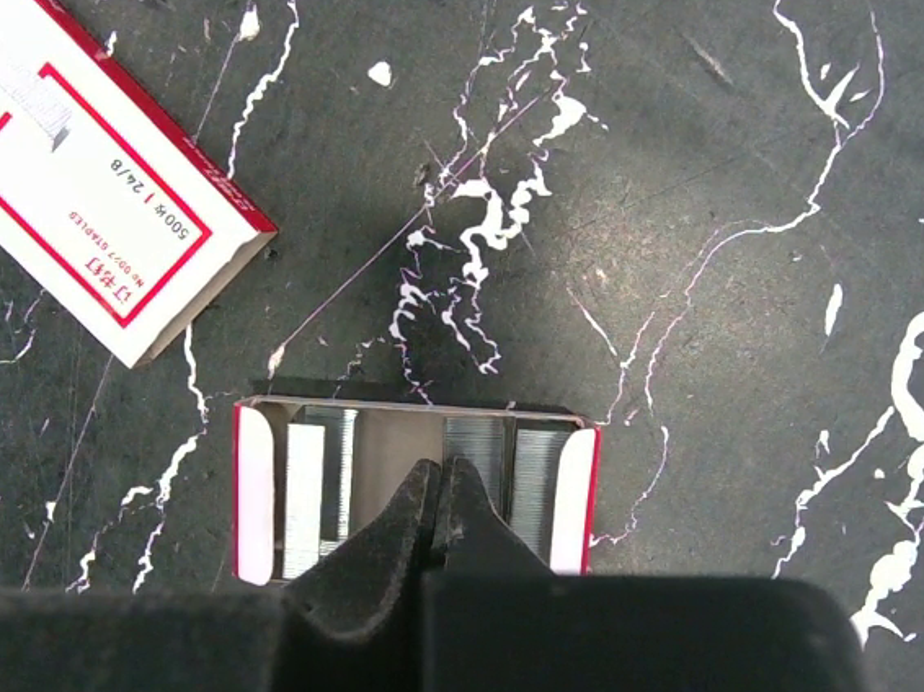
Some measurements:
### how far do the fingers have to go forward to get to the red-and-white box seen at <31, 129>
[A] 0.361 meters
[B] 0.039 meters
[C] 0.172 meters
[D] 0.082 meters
[B] 0.039 meters

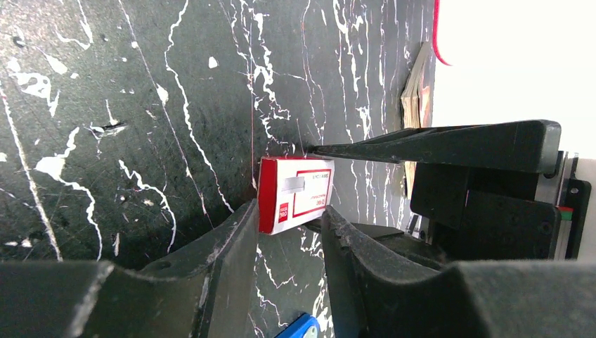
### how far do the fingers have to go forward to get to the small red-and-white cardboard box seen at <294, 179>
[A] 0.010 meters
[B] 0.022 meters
[B] 0.022 meters

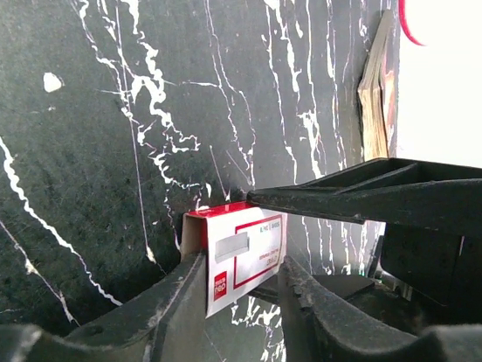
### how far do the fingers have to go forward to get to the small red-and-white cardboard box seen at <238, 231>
0.013 meters

